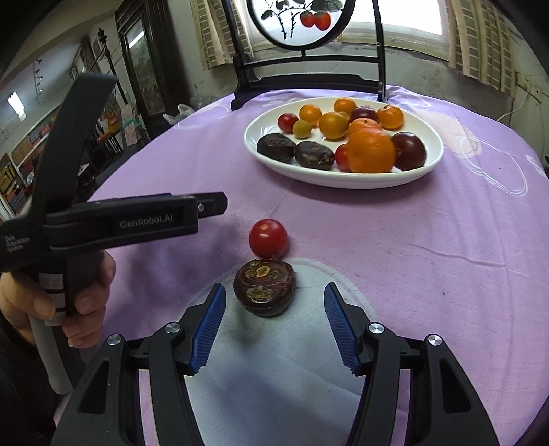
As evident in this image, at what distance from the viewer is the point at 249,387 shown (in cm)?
10.6

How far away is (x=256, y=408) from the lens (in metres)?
0.096

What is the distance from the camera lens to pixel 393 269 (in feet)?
0.452

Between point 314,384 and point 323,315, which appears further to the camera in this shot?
point 323,315

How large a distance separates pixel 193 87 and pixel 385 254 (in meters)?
1.726

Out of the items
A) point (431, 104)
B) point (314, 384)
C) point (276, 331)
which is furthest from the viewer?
point (431, 104)

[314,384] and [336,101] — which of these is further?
[336,101]

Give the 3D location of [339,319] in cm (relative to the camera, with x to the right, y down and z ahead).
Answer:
(3.0, 4.0, 9.0)

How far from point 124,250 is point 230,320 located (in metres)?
0.170

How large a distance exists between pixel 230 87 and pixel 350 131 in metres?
1.288

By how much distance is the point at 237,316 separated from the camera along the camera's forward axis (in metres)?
0.139

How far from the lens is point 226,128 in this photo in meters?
0.353

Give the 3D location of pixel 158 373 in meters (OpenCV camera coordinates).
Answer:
(-0.038, 0.045, 0.049)

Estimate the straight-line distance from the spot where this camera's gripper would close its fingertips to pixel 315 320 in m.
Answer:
0.032

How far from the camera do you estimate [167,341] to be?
0.065 m

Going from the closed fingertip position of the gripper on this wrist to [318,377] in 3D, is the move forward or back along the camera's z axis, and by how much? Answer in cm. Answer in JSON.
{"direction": "back", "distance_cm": 2.5}

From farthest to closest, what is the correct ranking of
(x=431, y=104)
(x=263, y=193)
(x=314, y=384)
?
(x=431, y=104), (x=263, y=193), (x=314, y=384)

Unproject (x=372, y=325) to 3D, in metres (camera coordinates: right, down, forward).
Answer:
(0.040, 0.038, 0.075)

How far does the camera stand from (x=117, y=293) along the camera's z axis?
16.8 cm

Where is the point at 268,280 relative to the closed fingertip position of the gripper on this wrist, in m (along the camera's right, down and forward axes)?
(-0.006, -0.007, 0.000)

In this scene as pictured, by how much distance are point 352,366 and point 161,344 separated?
0.073 meters

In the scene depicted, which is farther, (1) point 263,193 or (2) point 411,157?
(1) point 263,193

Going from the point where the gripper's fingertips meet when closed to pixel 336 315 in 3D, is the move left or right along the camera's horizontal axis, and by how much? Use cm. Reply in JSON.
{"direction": "right", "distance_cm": 2.9}

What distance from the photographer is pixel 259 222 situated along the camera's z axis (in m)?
0.156

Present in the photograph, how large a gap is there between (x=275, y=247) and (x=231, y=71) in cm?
138.6

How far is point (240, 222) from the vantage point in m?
0.196

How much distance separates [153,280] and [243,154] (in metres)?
0.200
